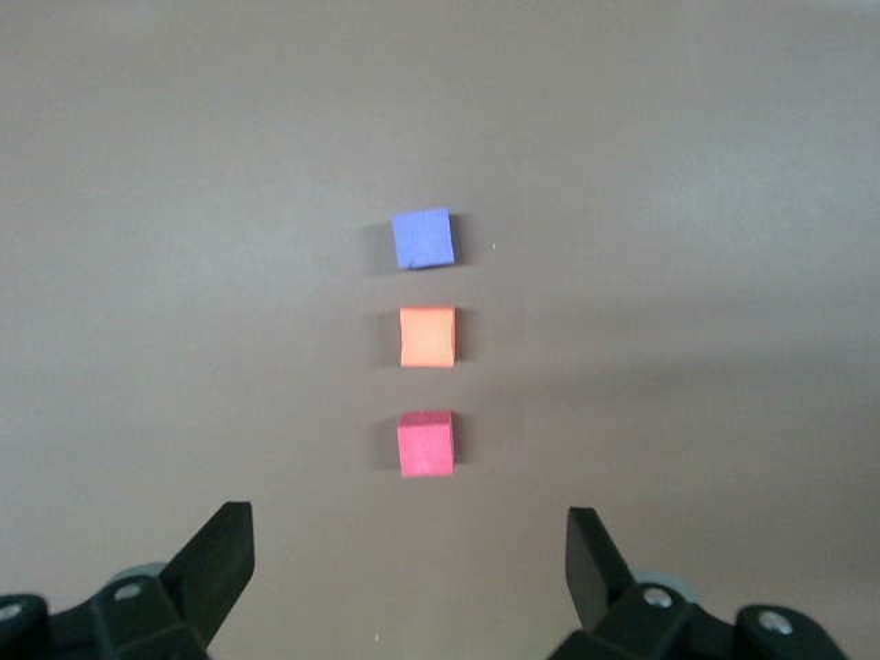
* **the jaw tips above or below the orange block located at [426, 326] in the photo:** below
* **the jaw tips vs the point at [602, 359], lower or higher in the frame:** lower
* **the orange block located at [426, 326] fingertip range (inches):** 17.1
